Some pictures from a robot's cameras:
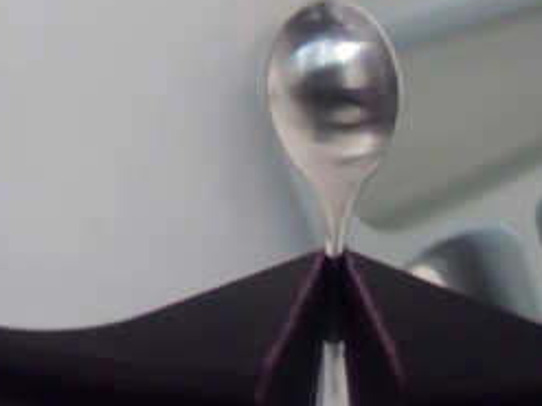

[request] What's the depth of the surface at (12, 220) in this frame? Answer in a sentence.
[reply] The surface at (12, 220) lies at roughly 180 millimeters from the camera.
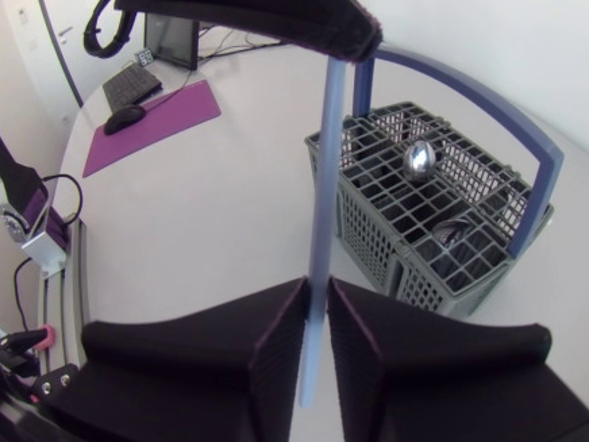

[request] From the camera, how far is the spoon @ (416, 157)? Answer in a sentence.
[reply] The depth of the spoon @ (416, 157) is 239 millimeters.
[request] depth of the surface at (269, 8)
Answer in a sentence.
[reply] Looking through the camera, the surface at (269, 8) is about 62 millimeters away.
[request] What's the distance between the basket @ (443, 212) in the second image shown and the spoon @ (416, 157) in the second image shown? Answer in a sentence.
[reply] The real-world distance between the basket @ (443, 212) in the second image shown and the spoon @ (416, 157) in the second image shown is approximately 52 millimeters.
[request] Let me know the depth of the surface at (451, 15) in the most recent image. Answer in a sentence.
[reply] From where the picture was taken, the surface at (451, 15) in the most recent image is about 553 millimeters away.
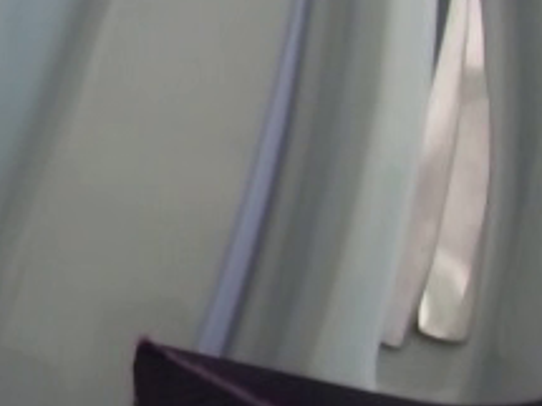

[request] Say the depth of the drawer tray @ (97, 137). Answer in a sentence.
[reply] In this image, the depth of the drawer tray @ (97, 137) is roughly 143 millimeters.
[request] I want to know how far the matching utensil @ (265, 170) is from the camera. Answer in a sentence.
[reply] Seen from the camera, the matching utensil @ (265, 170) lies at a depth of 147 millimeters.
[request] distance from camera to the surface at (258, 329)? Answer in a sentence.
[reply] From the viewpoint of this photo, the surface at (258, 329) is 136 millimeters away.
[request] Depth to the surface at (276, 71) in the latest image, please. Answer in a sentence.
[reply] Measured from the camera, the surface at (276, 71) in the latest image is 156 millimeters away.
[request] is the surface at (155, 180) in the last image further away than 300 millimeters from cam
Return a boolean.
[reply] false
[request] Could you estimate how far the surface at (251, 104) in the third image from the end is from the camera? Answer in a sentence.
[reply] The camera sees the surface at (251, 104) in the third image from the end at a depth of 200 millimeters.
